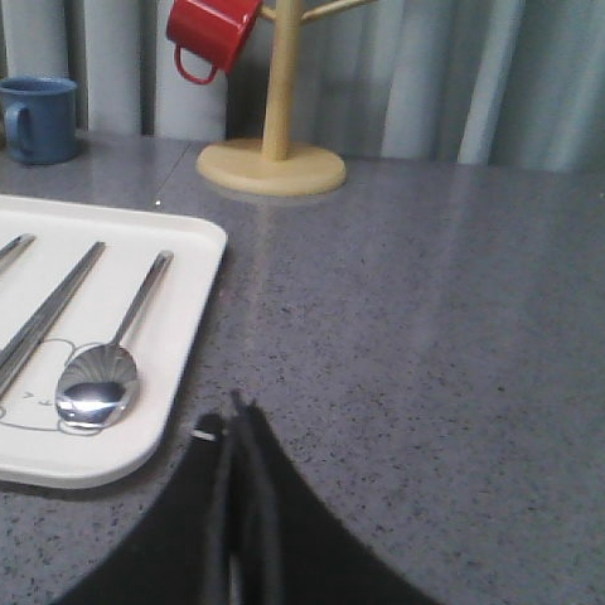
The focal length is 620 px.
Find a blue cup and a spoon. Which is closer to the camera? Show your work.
Blue cup: at (37, 103), depth: about 57.1 cm
Spoon: at (97, 385), depth: about 29.1 cm
Compare the depths: 29.1 < 57.1
Closer to the camera: spoon
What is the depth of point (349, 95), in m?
0.679
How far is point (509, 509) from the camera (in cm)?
25.2
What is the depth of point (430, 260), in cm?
46.2
